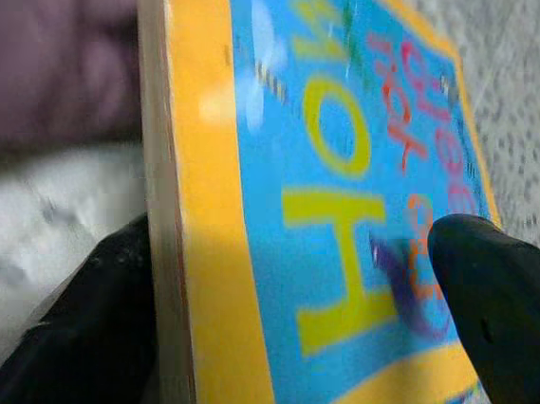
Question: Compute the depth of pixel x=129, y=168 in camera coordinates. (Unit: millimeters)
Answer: Roughly 103 mm.

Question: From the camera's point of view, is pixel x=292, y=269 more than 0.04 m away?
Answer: yes

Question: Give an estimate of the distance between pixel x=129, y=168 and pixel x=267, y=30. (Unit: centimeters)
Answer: It comes to 5.0 cm.

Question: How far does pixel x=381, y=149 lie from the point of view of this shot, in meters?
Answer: Its depth is about 0.120 m.

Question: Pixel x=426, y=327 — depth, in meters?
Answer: Pixel x=426, y=327 sits about 0.110 m away.

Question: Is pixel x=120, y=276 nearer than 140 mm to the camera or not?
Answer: yes

